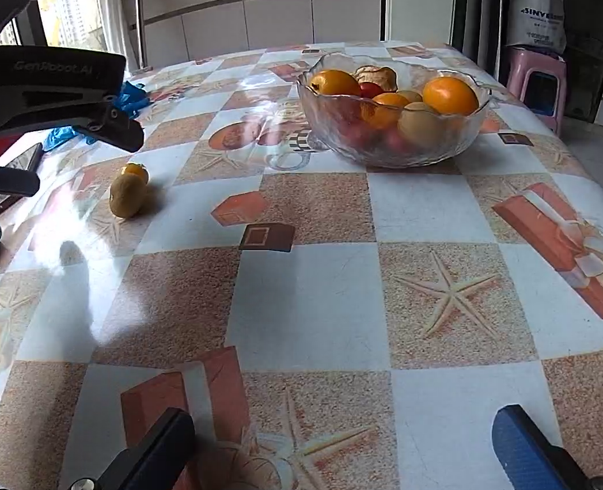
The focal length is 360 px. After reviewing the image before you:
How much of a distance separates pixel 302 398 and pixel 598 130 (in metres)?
2.442

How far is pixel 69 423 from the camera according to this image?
110mm

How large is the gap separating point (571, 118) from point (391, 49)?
1.864 m

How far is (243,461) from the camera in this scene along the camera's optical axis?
0.098 meters

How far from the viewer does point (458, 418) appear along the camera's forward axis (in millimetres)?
100

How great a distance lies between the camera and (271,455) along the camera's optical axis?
3.90 inches

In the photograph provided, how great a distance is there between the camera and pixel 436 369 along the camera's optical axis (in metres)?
0.115

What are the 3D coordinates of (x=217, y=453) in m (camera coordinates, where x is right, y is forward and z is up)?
(-0.030, 0.101, -0.067)

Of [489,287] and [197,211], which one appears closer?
[489,287]

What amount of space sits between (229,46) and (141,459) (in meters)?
1.694

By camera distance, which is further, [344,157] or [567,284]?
[344,157]

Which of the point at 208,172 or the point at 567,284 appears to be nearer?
the point at 567,284

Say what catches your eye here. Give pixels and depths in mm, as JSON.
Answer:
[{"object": "pink stool", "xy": [538, 76], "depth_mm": 1214}]

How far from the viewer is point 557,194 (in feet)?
0.592

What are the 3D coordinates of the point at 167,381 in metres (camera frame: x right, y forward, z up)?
(-0.053, 0.123, -0.050)

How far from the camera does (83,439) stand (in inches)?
4.15

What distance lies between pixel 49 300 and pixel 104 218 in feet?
0.227

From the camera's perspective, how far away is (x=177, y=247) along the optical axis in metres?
0.179
